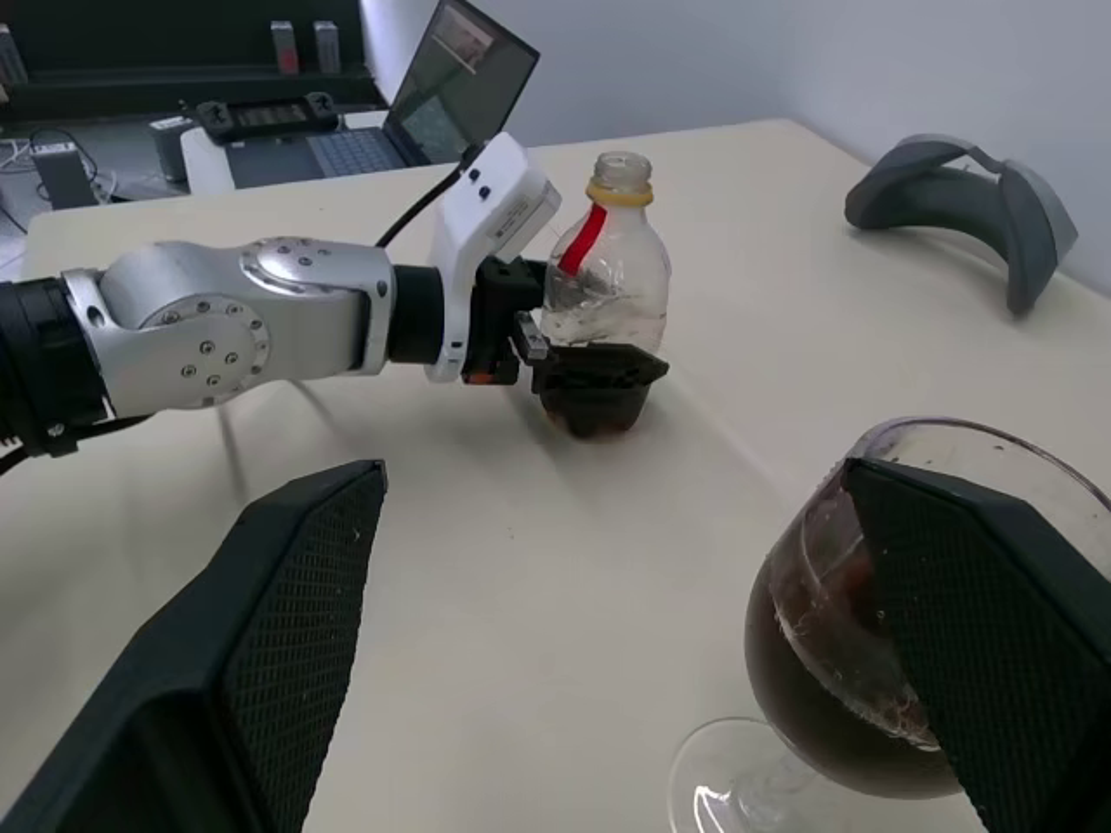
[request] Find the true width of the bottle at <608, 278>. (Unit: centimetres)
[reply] 5.7 centimetres
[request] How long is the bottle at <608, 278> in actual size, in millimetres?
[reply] 92 millimetres
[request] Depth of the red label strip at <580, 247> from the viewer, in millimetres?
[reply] 330 millimetres
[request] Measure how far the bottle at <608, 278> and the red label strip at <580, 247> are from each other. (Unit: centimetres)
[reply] 2.0 centimetres
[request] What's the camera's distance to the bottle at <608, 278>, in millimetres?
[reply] 334 millimetres
